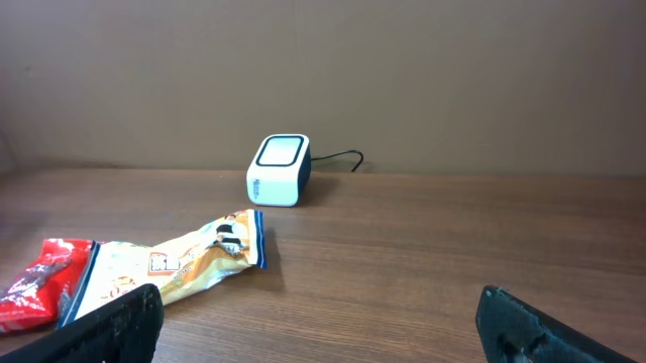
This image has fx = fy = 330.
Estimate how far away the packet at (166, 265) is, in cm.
35.6
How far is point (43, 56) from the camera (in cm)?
72.0
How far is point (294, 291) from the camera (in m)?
0.359
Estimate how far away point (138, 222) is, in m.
0.538
